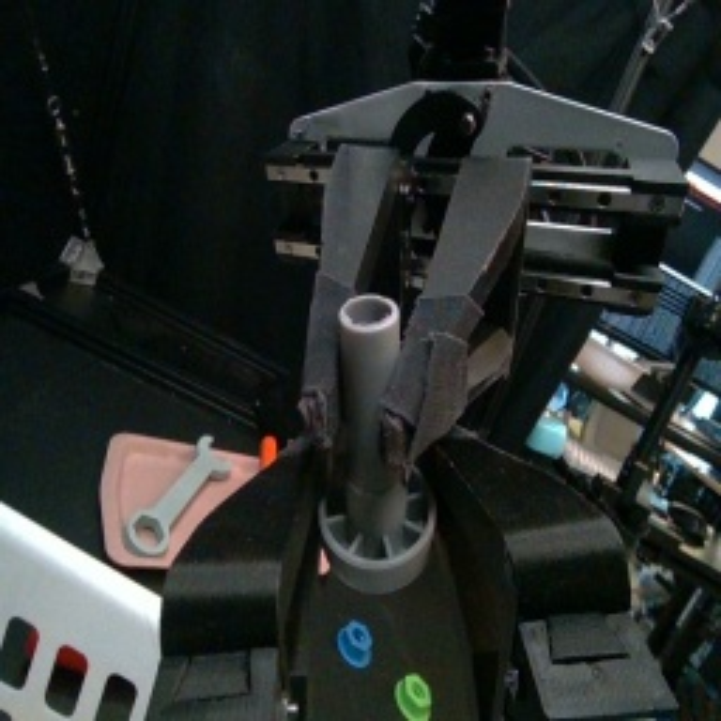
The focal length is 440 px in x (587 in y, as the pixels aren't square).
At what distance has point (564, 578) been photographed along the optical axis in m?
0.07

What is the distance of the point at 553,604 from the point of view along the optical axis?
7.1 cm

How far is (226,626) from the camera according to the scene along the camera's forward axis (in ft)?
0.23

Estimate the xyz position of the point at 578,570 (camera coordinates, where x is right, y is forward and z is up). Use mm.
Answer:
(35, 71, -25)

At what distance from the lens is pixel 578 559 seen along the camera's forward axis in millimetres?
71

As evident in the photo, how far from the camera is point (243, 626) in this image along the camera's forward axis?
2.71 inches

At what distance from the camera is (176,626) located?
0.07m

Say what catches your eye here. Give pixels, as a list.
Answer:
- red wrench [184,494]
- nail [367,353]

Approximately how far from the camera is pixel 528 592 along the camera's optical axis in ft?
0.23

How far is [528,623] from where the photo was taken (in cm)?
7.0
